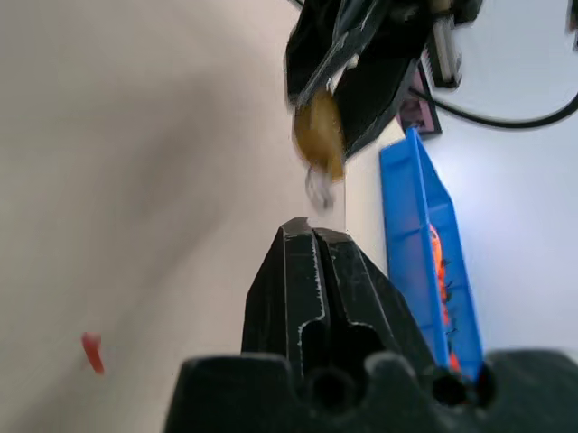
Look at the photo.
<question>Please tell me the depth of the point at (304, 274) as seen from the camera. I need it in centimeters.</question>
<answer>6.6 cm</answer>
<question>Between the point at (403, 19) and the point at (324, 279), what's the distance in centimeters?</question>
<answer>10.6 cm</answer>
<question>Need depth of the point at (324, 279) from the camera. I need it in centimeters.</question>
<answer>6.9 cm</answer>
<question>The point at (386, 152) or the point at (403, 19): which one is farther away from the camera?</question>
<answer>the point at (386, 152)</answer>
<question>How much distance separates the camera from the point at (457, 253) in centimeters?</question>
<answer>57.8 cm</answer>
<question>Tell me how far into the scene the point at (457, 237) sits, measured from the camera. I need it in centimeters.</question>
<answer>59.3 cm</answer>
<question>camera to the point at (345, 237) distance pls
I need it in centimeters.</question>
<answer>8.0 cm</answer>
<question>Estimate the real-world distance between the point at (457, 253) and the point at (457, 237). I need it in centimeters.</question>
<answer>3.0 cm</answer>
